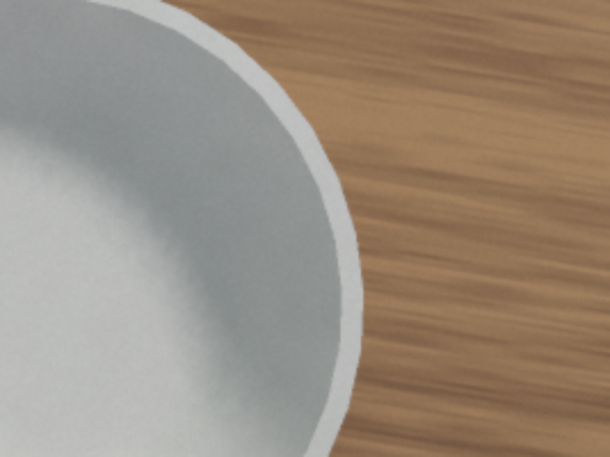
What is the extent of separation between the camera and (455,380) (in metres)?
0.219

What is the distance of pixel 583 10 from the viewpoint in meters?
0.221

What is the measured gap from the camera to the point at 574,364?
0.724ft

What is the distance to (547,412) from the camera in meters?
0.220
